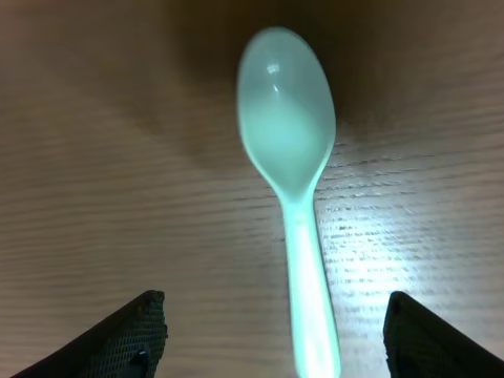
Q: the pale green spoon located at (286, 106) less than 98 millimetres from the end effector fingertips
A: Yes
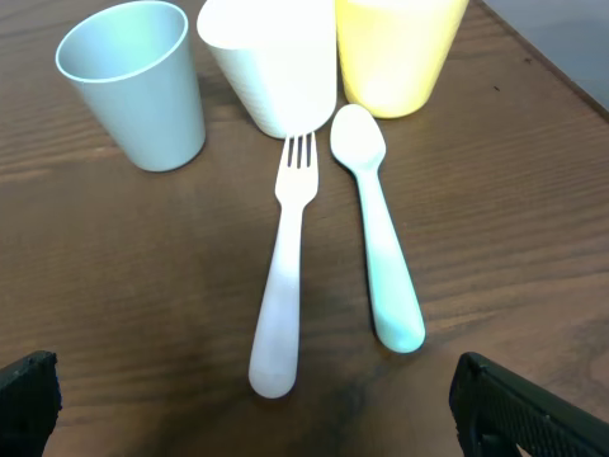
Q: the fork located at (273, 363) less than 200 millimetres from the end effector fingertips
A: Yes
